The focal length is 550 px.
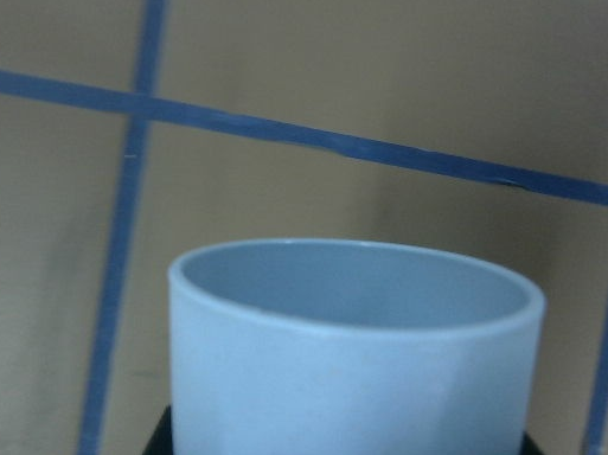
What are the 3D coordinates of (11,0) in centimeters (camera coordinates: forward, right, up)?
(23.1, -12.6, 9.8)

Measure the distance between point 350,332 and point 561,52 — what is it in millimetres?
225

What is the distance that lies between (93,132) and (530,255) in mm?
209

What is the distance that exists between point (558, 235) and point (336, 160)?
0.113m

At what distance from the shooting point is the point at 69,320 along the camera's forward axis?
241mm

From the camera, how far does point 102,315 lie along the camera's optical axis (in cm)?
24.3

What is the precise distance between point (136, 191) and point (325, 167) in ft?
0.279

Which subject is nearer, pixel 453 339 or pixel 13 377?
pixel 453 339

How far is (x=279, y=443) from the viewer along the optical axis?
0.317ft

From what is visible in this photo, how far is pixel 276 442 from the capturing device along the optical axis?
97 mm

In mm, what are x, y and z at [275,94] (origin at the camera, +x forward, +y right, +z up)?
(246, -13, 60)

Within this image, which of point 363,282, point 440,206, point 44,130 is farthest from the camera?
point 440,206

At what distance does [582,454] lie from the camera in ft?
0.896

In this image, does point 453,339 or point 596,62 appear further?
point 596,62

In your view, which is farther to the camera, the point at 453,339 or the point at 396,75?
the point at 396,75

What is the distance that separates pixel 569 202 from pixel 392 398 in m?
0.208

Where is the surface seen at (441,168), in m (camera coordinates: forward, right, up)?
(0.257, 0.064, 0.027)

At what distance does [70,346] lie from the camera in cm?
24.2

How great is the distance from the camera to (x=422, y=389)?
0.316 ft

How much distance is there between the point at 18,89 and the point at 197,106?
0.077 meters

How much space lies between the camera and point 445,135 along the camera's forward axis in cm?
25.6

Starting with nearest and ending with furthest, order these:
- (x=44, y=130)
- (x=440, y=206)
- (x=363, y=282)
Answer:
(x=363, y=282)
(x=44, y=130)
(x=440, y=206)

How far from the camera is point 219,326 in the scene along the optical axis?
102 mm
